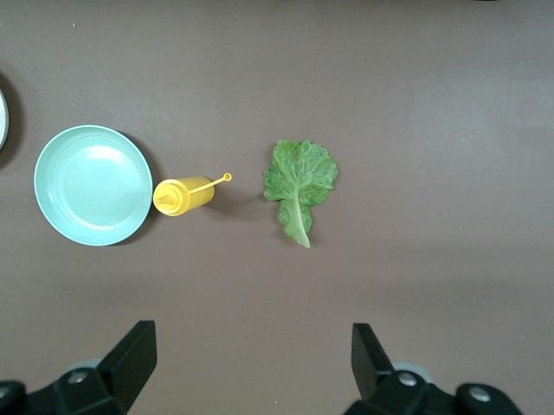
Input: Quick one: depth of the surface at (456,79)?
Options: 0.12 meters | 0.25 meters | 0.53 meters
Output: 0.53 meters
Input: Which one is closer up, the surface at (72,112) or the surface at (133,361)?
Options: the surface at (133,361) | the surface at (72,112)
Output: the surface at (133,361)
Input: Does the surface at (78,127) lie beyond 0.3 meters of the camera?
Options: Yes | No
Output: Yes
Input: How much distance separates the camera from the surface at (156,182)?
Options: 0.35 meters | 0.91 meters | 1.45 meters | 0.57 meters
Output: 0.57 meters
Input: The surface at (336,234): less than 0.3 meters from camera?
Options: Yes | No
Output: No
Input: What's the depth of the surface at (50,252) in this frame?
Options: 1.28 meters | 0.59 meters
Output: 0.59 meters
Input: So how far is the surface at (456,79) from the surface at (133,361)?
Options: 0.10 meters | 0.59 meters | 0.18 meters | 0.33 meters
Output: 0.59 meters
